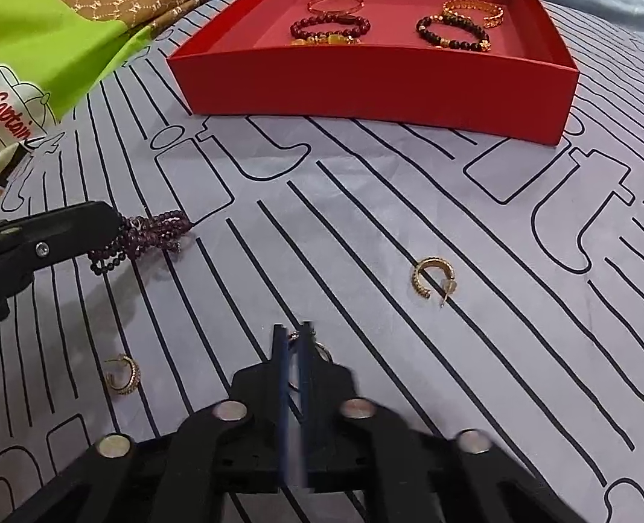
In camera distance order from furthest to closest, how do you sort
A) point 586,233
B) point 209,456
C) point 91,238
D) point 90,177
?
point 90,177 > point 586,233 > point 91,238 > point 209,456

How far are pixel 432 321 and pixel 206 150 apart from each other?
16.5 cm

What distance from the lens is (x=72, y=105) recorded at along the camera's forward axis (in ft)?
1.152

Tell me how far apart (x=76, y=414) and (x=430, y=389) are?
0.512 feet

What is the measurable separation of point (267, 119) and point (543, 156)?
16.8cm

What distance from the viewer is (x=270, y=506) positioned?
11.2 centimetres

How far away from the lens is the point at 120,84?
30.3 centimetres

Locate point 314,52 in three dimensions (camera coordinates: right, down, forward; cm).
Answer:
(-0.2, -10.8, 17.2)

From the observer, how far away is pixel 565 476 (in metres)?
0.098

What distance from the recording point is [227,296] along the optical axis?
0.161 metres

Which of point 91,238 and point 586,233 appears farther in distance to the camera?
point 586,233

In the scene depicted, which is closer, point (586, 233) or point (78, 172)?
point (586, 233)

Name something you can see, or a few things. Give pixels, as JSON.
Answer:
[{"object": "small gold ring", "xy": [294, 336]}]

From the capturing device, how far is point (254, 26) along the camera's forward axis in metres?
0.280

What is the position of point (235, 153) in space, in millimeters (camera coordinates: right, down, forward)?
(-50, -63, 209)

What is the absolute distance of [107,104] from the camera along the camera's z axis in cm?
28.3

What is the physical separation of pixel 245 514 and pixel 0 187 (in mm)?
424

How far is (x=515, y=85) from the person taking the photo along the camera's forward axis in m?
0.151
